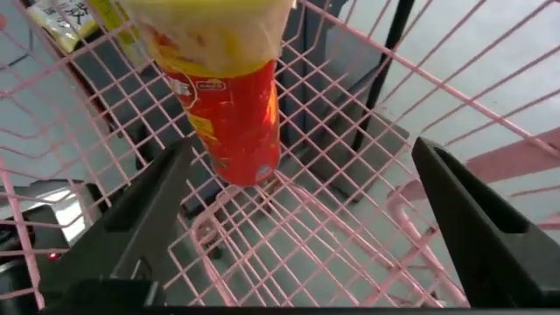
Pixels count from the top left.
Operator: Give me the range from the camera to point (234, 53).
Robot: 11.7 centimeters
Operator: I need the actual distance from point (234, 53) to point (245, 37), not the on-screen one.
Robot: 0.9 centimeters
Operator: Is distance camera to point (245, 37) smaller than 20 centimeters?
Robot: yep
